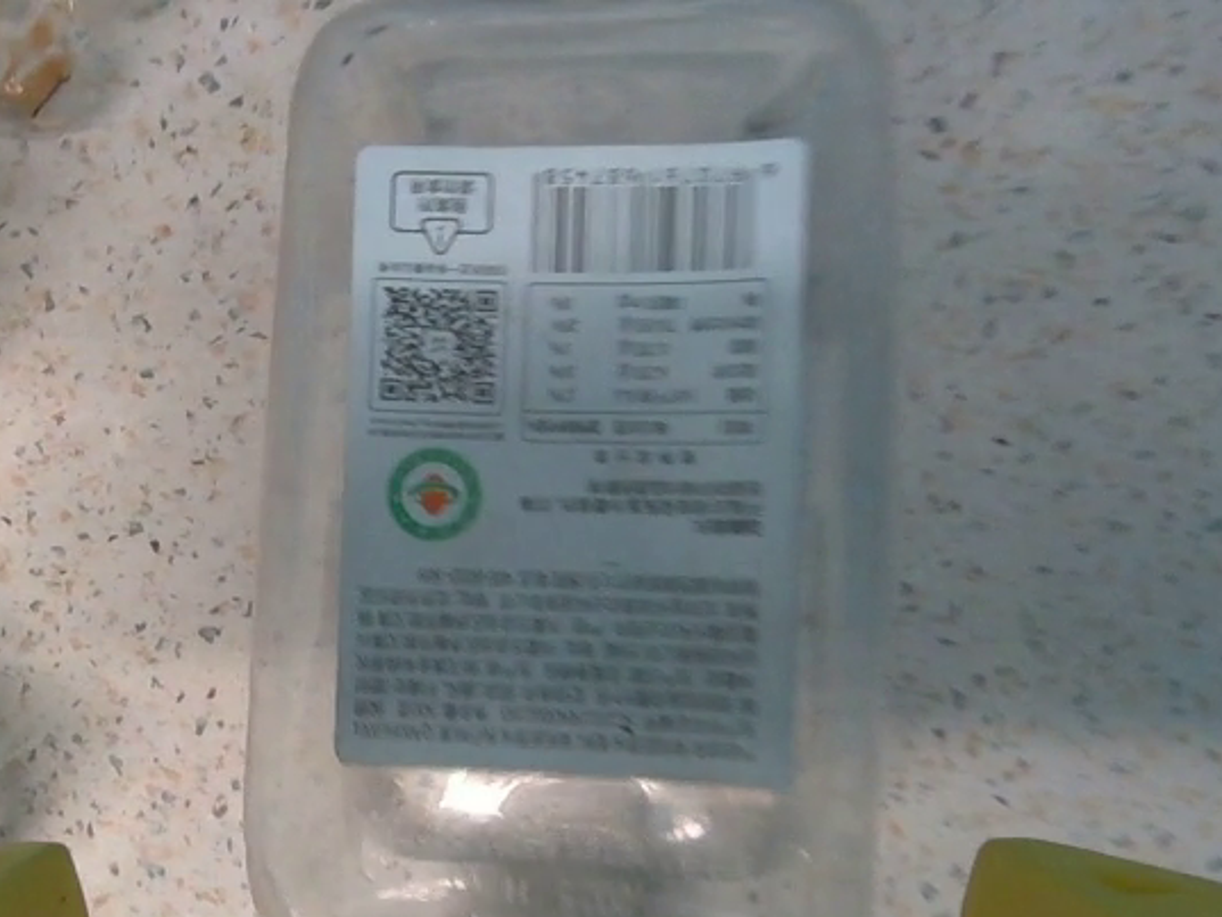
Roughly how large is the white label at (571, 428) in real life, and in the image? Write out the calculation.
Physical span ≈ 8.6 cm
Edges: (563, 772), (579, 149)
Span in pixels = √((579 - 563)² + (772 - 149)²) = 623 px
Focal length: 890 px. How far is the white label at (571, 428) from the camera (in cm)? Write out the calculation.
Distance = focal length · physical span / span in pixels = 890 · 8.6 / 623 = 12.3 cm
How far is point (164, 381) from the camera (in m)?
0.180
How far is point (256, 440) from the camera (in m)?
0.177
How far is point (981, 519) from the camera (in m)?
0.159
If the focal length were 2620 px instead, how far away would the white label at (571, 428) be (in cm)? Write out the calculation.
Distance = focal length · physical span / span in pixels = 2620 · 8.6 / 623 = 36.2 cm
